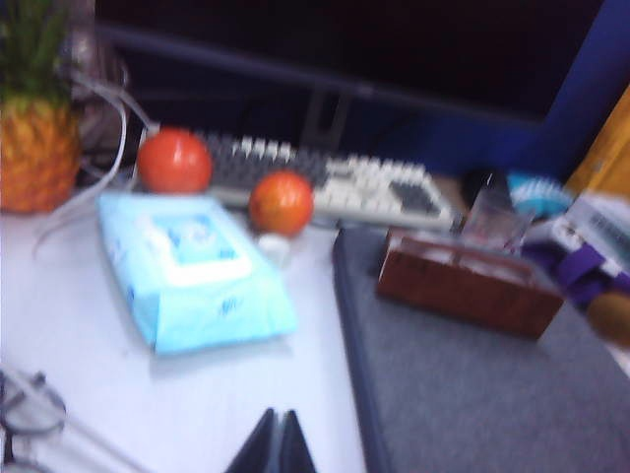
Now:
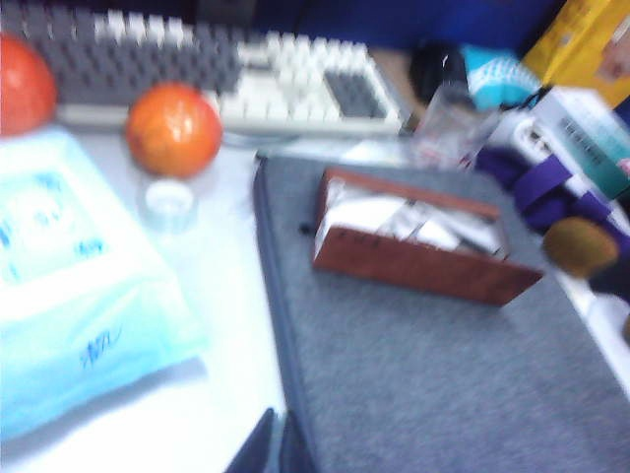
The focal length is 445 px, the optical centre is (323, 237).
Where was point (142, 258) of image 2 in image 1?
[258, 265]
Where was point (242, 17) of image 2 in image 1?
[331, 144]
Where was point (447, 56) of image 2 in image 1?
[491, 175]
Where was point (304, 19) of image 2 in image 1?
[376, 146]
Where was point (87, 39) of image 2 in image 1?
[228, 152]
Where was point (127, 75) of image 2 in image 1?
[251, 174]
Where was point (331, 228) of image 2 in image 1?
[389, 253]
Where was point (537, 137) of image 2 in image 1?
[573, 232]
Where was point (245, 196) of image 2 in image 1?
[326, 257]
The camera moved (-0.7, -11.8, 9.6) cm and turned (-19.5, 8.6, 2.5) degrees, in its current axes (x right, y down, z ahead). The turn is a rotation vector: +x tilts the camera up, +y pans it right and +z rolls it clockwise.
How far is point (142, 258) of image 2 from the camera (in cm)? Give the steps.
Match in image 1: (258, 265)
Lens distortion: small
With the camera's turn undone = (258, 265) rotated by (19.5, -8.6, -2.5) degrees = (181, 113)
Shift in y = 113 - 258 = -145 px
Pixels from centre = 113 - 237 = -124 px
Depth = (focal length * move down - pixels from centre * move ahead) / shift = (445 * (-11.8) - (-124) * 9.6) / (-145) = (-5251 - (-1190.4)) / (-145) = -4060.6 / (-145) = 28.0 cm
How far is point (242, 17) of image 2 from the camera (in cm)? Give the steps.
Match in image 1: (331, 144)
Lens distortion: small
With the camera's turn undone = (331, 144) rotated by (19.5, -8.6, -2.5) degrees = (251, -35)
Shift in y = -35 - 17 = -52 px
Pixels from centre = -35 - 237 = -272 px
Depth = (focal length * move down - pixels from centre * move ahead) / shift = (445 * (-11.8) - (-272) * 9.6) / (-52) = (-5251 - (-2611.2)) / (-52) = -2639.8 / (-52) = 50.8 cm
